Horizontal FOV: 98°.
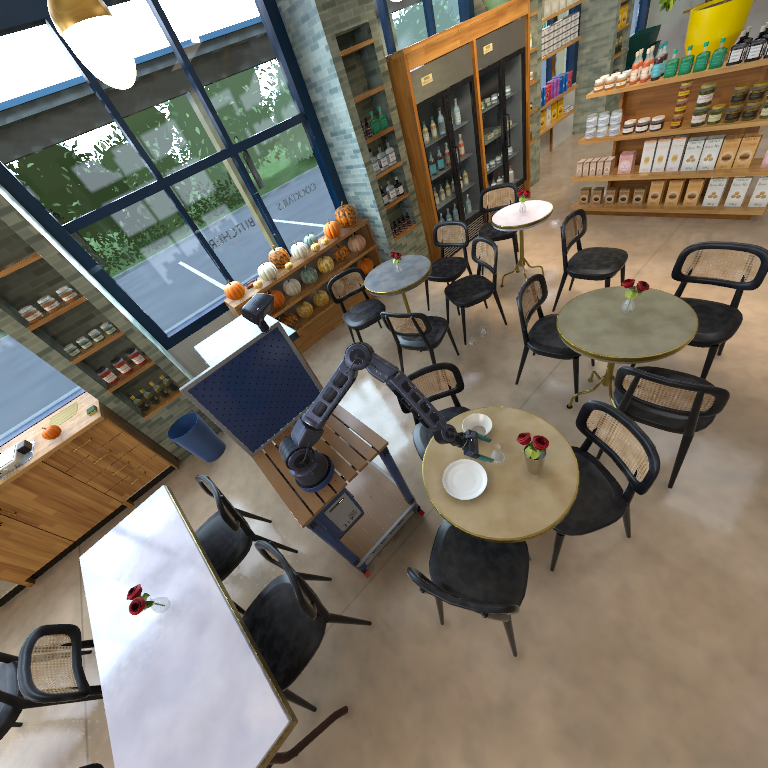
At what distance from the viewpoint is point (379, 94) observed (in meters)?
3.326

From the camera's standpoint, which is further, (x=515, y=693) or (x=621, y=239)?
(x=621, y=239)

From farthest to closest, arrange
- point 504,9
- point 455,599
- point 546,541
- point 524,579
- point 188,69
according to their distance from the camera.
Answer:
point 504,9, point 188,69, point 546,541, point 524,579, point 455,599

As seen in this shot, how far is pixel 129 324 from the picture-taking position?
264.3 centimetres

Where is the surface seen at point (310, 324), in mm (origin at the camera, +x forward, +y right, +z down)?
(3979, -887, -718)

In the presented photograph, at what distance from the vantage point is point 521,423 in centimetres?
161.7

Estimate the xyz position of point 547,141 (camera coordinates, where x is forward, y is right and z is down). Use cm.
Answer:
(608.7, 301.9, -447.8)

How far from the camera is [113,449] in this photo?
2.819 metres

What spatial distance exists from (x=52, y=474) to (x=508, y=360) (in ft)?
12.667

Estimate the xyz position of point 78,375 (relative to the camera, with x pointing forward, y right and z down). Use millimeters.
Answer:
(2557, -2370, -66)

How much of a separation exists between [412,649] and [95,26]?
3.381 metres

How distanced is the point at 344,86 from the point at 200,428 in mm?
3379

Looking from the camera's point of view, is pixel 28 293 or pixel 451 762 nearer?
pixel 451 762

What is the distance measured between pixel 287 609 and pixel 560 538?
136.4 centimetres

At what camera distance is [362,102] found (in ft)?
11.123

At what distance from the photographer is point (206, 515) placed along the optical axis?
9.133 ft

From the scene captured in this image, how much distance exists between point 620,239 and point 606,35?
4.479m

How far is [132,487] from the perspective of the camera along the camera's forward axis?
3.037m

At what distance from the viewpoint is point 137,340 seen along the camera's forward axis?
8.915 feet

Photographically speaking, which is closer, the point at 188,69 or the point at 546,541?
the point at 546,541

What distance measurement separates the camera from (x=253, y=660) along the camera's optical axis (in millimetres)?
1269

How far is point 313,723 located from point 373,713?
1.054 feet

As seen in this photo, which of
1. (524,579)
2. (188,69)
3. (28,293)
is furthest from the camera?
(188,69)
